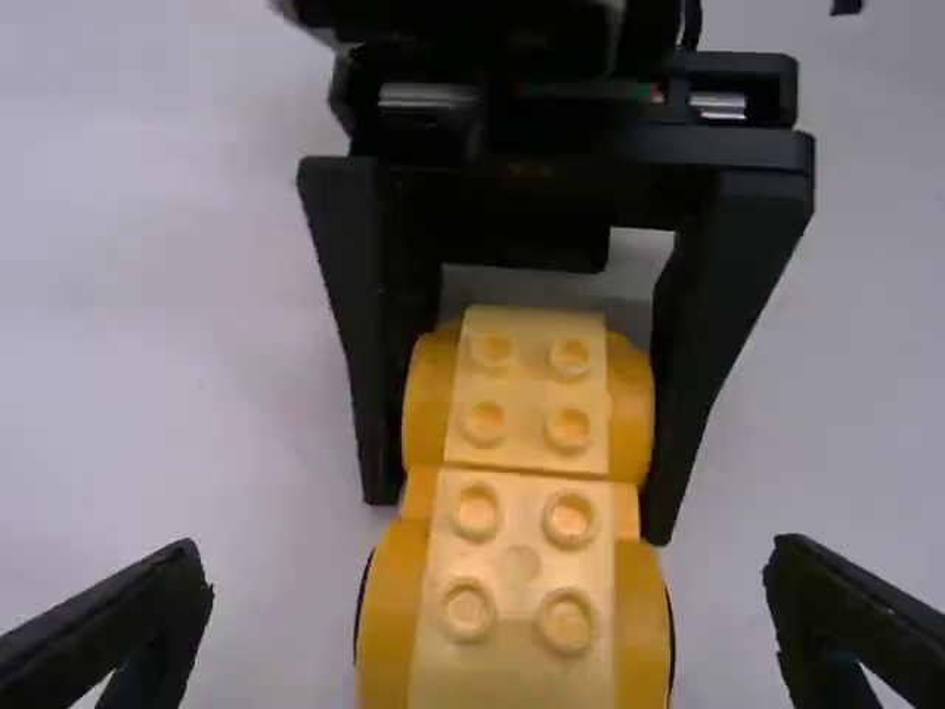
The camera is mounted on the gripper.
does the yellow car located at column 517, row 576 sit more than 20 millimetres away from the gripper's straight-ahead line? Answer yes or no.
no
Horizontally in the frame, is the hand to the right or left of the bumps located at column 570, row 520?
left
